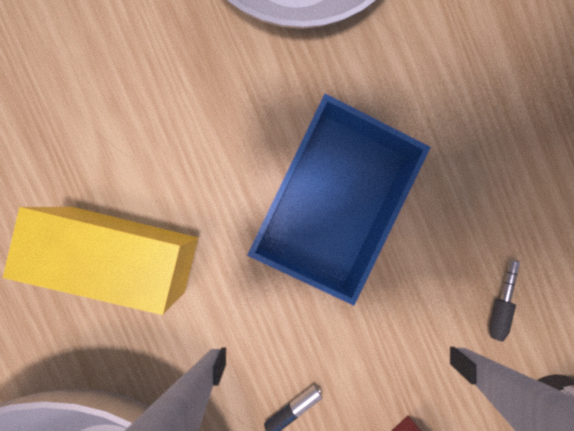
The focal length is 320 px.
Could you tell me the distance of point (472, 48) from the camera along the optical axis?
0.227 m

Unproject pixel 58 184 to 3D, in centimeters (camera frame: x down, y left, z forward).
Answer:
(-2.1, 15.3, 21.7)

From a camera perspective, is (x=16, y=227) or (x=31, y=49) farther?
(x=31, y=49)

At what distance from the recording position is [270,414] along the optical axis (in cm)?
22.8

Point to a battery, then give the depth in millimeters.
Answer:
(294, 409), 219 millimeters

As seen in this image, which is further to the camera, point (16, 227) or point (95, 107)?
point (95, 107)

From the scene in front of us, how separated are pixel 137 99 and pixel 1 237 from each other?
129 mm

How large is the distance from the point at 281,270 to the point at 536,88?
8.74 inches

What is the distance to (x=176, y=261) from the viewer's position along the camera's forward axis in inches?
7.01

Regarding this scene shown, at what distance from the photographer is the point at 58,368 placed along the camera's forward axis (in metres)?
0.220

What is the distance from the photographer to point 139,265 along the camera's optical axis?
176 millimetres

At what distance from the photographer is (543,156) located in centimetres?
23.2

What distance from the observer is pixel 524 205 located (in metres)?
0.233

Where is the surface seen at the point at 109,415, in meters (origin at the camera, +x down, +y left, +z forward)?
(0.099, 0.088, 0.160)

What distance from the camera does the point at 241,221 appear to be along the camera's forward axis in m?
0.223

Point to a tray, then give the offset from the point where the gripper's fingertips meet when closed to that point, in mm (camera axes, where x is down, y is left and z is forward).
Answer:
(339, 200), offset (-61, -17, 105)

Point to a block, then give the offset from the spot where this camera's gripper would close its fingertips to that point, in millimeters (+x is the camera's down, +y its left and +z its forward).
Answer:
[100, 257], offset (-29, 120, 56)

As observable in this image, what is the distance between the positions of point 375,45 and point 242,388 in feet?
0.841

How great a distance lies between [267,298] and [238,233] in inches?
1.94

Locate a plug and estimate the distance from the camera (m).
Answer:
(505, 306), 0.222 m
